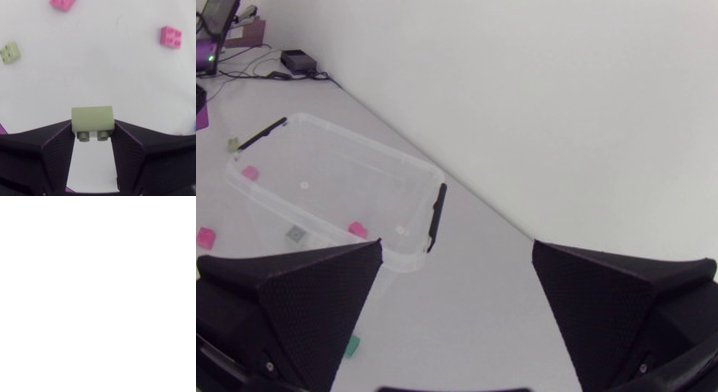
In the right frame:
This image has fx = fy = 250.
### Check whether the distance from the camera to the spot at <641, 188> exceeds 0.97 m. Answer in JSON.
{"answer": false}

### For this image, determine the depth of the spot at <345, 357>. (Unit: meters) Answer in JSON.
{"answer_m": 0.266}

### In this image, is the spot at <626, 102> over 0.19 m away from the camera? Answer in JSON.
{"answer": true}

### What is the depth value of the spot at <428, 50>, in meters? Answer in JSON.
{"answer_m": 0.615}

